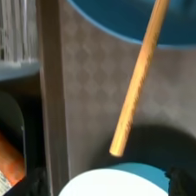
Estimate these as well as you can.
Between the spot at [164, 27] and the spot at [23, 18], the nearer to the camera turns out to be the spot at [164, 27].
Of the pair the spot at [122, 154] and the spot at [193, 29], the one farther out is the spot at [122, 154].
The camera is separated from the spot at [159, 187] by 18.2 cm.
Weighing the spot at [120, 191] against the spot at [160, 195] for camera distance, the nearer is the spot at [160, 195].
